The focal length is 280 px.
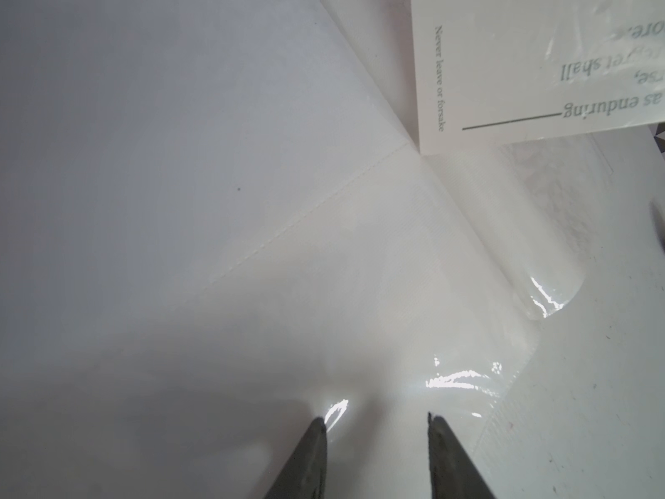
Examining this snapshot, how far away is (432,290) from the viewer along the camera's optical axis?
13.7 centimetres

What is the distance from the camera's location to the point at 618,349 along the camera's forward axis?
0.213 m

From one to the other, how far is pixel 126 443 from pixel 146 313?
3.7 cm

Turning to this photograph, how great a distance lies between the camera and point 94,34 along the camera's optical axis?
106 millimetres

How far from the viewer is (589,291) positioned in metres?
0.214

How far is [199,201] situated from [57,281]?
0.046 meters

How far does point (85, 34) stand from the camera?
0.345 feet

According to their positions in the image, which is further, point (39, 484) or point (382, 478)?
point (382, 478)

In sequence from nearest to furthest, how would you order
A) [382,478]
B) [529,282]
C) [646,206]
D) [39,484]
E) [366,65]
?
[39,484]
[382,478]
[366,65]
[529,282]
[646,206]

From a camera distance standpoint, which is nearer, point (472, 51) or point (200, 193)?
point (200, 193)

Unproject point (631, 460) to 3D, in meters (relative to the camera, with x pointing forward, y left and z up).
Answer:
(0.188, -0.218, -0.144)

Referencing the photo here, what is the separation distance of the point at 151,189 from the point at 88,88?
3.9cm

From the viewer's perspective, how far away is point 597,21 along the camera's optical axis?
0.373ft

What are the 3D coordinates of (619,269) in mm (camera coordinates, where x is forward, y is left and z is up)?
(245, -268, -17)

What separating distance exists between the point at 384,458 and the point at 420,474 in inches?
0.86

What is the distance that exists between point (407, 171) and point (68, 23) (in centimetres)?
14.3

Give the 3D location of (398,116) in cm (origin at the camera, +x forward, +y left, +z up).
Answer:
(15.3, -3.7, 6.8)

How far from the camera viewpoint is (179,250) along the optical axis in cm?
9.9

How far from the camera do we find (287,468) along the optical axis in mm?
68

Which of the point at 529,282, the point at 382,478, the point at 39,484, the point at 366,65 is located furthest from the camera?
the point at 529,282

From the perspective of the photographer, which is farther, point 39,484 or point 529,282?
point 529,282

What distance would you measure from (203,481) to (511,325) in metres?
0.169

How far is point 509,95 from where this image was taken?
0.435 feet
